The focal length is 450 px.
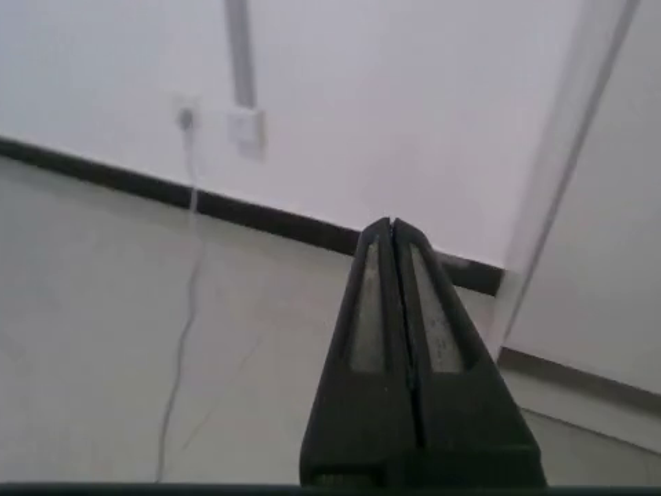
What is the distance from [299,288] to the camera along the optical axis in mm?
835

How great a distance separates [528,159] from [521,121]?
6.1 centimetres

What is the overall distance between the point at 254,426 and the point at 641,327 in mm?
525

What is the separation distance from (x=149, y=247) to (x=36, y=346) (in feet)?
0.857

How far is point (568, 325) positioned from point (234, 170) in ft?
2.191

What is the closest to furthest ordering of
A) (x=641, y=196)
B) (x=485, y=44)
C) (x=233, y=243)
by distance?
(x=641, y=196) → (x=485, y=44) → (x=233, y=243)

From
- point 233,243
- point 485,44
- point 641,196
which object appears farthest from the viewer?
point 233,243

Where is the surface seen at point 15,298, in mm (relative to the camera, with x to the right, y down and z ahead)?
(-573, 92, 848)

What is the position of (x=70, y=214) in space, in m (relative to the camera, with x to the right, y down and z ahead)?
(-0.565, -0.074, 1.011)

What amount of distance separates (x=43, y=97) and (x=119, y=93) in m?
0.227

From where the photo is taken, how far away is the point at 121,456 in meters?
0.635

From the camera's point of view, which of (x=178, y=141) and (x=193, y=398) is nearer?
(x=193, y=398)

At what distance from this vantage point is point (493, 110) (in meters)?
0.660

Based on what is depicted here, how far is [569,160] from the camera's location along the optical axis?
424mm

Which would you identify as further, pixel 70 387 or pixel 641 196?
pixel 70 387

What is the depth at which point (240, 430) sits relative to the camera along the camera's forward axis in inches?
25.60

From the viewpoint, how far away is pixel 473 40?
0.619 metres

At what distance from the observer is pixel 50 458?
25.27 inches

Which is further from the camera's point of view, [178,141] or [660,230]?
[178,141]

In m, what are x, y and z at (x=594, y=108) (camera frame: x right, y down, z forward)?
(0.234, -0.125, 0.389)

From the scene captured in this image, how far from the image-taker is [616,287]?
1.615 ft

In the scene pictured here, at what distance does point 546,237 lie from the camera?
1.589ft

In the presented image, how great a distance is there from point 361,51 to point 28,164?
906 millimetres
